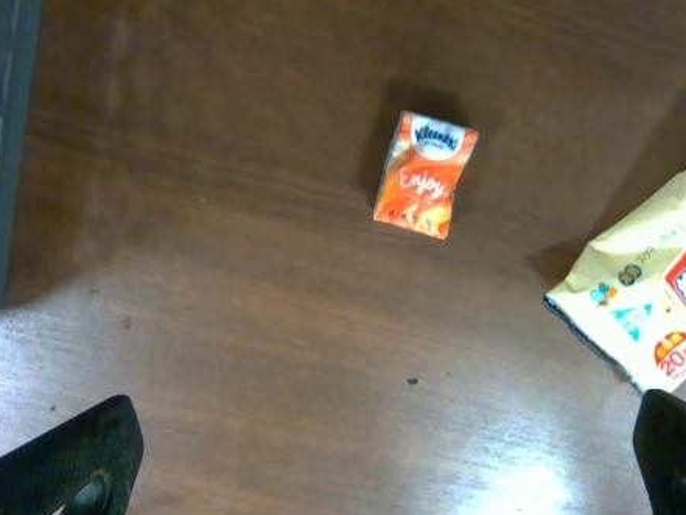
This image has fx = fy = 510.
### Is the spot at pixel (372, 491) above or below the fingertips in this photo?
Below.

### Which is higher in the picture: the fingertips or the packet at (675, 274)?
The packet at (675, 274).

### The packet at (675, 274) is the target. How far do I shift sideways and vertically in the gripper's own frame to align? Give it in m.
Right 0.200 m, then down 0.105 m.

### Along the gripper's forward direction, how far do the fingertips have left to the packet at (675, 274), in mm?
Approx. 239 mm.

